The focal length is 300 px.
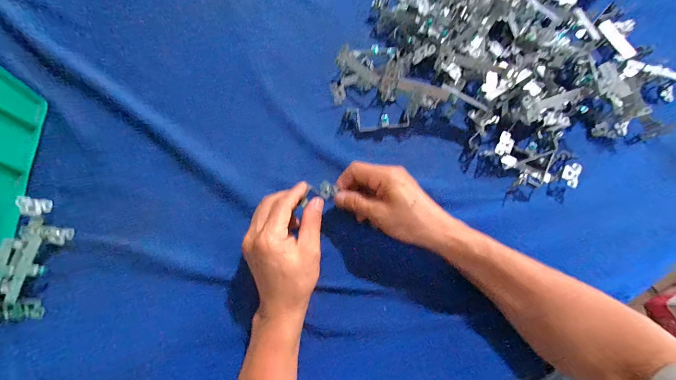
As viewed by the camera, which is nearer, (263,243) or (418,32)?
(263,243)

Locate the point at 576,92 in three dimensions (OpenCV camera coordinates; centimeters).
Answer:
(32.7, -13.3, 40.7)

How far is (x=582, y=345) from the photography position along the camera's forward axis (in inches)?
11.25

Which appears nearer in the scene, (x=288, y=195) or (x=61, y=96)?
(x=288, y=195)

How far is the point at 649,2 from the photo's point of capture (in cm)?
63.8

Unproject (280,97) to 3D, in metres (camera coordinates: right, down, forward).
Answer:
(-0.086, -0.140, 0.448)

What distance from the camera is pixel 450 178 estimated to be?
0.427 meters

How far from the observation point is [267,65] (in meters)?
0.458

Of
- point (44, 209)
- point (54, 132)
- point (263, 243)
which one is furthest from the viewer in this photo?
point (54, 132)

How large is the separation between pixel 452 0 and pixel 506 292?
413mm

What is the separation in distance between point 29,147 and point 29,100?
0.066 m

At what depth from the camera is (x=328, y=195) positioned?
1.186 ft

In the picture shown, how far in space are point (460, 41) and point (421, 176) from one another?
7.94 inches

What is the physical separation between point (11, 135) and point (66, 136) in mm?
52

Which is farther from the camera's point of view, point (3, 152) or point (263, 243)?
point (3, 152)

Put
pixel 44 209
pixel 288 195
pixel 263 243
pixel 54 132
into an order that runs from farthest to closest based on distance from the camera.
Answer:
pixel 54 132 → pixel 44 209 → pixel 288 195 → pixel 263 243

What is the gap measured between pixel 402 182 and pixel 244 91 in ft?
0.928

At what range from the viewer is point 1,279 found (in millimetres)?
330

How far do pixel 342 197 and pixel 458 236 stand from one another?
13.3 centimetres

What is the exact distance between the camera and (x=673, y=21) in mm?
620

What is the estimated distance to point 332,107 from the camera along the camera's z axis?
0.438m

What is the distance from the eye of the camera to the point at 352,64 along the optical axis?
42.9 cm

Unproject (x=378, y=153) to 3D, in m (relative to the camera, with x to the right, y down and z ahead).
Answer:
(0.058, -0.052, 0.428)
